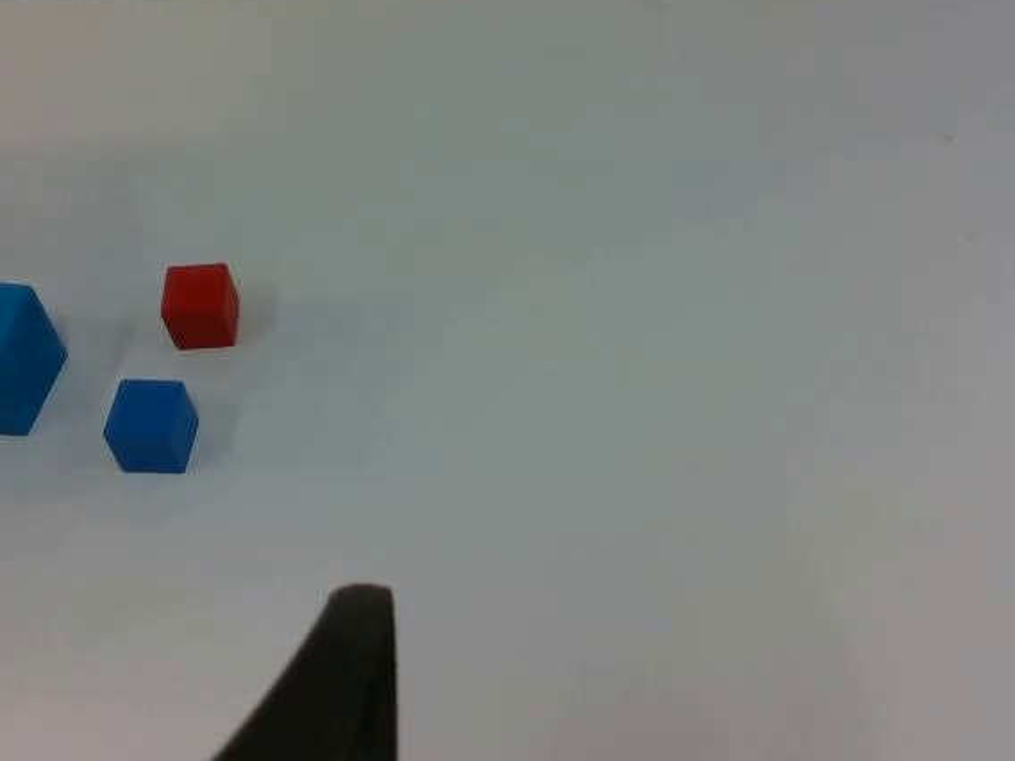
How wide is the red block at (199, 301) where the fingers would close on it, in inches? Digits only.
1.4

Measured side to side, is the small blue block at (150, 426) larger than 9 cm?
Nope.

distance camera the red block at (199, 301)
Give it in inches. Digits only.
19.9

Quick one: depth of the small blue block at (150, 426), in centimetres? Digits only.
46.2

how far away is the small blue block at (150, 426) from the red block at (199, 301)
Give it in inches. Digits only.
2.8

